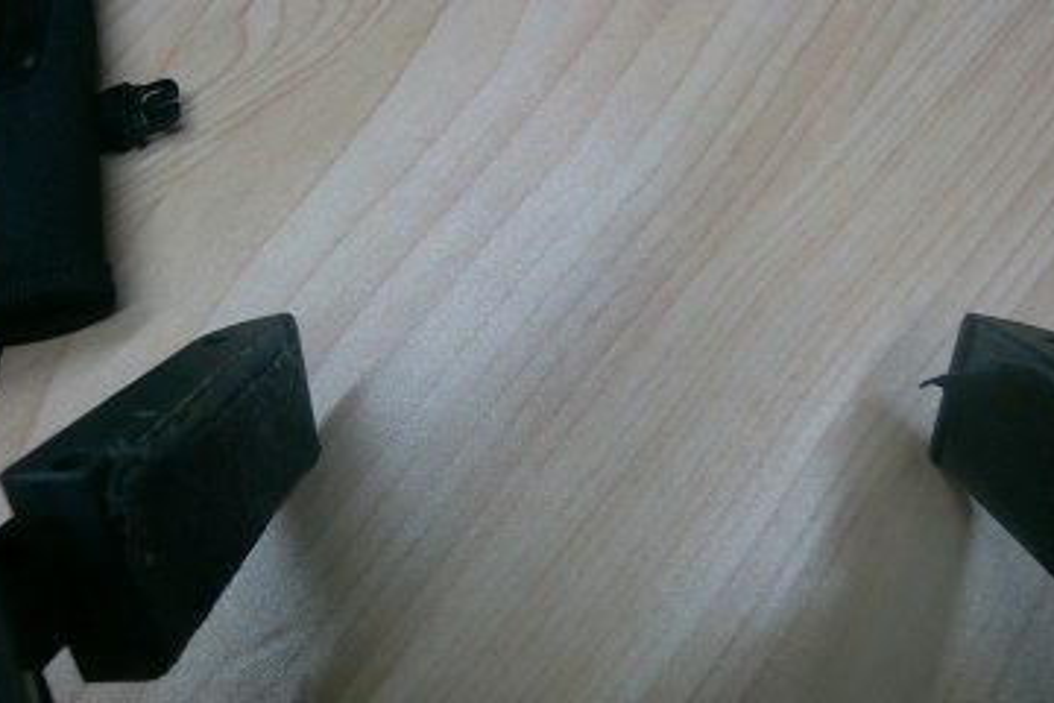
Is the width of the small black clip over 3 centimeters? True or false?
false
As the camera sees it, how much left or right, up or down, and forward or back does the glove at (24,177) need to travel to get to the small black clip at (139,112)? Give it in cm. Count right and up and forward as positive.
(+0.9, +1.5, +1.3)
